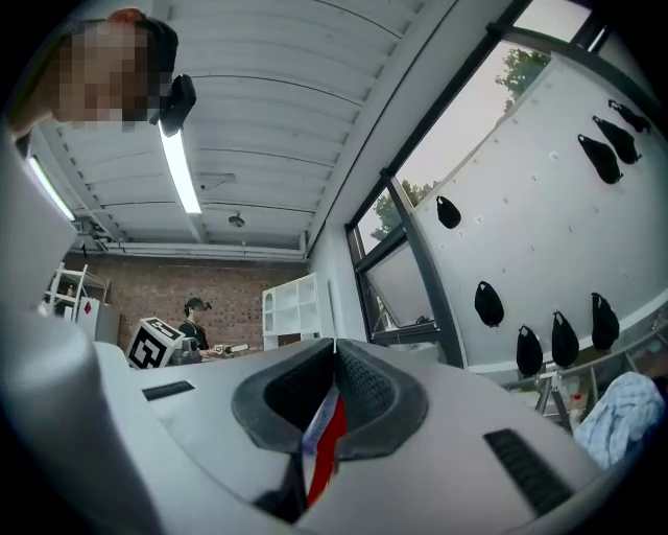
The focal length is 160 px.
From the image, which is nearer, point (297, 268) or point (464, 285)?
point (464, 285)

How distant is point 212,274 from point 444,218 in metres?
3.104

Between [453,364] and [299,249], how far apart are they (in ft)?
9.123

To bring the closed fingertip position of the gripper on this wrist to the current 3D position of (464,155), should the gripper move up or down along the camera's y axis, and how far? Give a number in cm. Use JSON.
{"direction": "up", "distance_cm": 76.4}

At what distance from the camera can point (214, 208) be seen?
1.831 metres

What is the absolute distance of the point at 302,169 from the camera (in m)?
1.633

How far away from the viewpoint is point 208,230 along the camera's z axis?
7.216ft

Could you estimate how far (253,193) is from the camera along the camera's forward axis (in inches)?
70.73

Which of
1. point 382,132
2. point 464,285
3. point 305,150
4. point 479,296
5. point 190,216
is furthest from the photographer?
point 190,216

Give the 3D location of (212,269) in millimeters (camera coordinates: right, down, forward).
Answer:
(-2057, 121, 2273)

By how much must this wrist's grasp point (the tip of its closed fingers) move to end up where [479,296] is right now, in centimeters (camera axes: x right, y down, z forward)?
(82.8, 14.2, 60.0)

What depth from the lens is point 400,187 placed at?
132.7 cm

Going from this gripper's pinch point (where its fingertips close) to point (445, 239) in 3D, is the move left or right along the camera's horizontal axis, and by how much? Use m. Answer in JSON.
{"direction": "right", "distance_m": 0.760}

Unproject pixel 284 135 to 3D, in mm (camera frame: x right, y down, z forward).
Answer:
(-485, -1212, 1244)

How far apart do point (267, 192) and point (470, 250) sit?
213.4 cm

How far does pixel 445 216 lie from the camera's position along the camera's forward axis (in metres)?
0.933

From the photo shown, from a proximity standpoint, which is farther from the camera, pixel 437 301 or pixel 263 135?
pixel 263 135

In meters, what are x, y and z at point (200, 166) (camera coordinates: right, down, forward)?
(-1.466, -1.041, 1.266)

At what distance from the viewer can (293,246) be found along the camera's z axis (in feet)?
9.680

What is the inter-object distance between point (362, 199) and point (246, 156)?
137.0 cm

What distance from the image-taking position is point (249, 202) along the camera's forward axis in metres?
1.912

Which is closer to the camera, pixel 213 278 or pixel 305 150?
pixel 305 150

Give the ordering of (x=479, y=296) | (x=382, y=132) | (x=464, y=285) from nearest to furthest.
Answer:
(x=479, y=296)
(x=464, y=285)
(x=382, y=132)

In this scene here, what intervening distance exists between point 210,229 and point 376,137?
267.9 cm

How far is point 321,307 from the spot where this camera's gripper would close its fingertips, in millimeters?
1679

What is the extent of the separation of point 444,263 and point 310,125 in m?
1.630

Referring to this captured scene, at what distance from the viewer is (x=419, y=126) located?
1.019 metres
